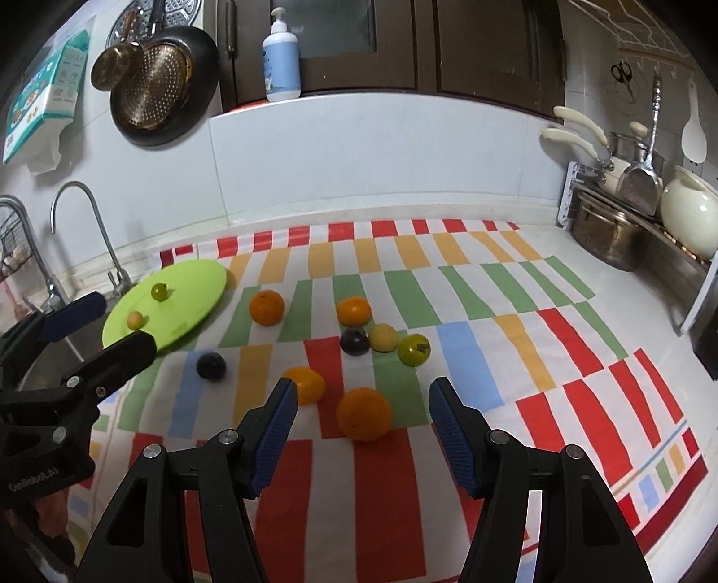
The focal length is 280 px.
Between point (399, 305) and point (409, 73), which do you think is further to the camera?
point (409, 73)

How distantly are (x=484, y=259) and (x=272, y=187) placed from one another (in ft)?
1.212

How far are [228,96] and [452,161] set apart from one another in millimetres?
435

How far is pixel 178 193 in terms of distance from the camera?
39.0 centimetres

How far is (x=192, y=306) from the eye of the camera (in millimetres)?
322

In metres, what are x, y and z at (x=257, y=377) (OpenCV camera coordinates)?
(-0.100, 0.065, 0.242)

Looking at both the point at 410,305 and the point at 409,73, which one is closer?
the point at 410,305

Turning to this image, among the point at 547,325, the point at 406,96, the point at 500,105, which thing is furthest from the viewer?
the point at 500,105

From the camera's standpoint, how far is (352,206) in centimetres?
46.2

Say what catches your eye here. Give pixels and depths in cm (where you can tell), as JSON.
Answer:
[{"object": "green plate", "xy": [198, 287], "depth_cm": 35.6}, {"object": "checked cloth", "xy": [449, 287], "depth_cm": 34.0}, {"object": "orange", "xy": [364, 414], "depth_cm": 17.7}, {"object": "small green fruit", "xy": [159, 292], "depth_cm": 33.2}, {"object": "sink", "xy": [81, 345]}]

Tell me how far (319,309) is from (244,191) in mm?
277

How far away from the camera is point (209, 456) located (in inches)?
2.44

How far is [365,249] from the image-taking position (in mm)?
427

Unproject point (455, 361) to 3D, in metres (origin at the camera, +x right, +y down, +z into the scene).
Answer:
(0.087, 0.050, 0.248)

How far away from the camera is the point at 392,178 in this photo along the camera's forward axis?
17.66 inches

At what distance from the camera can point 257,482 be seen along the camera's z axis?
0.063m

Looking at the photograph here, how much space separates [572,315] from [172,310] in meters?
0.541

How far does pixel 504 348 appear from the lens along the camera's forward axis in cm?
25.6
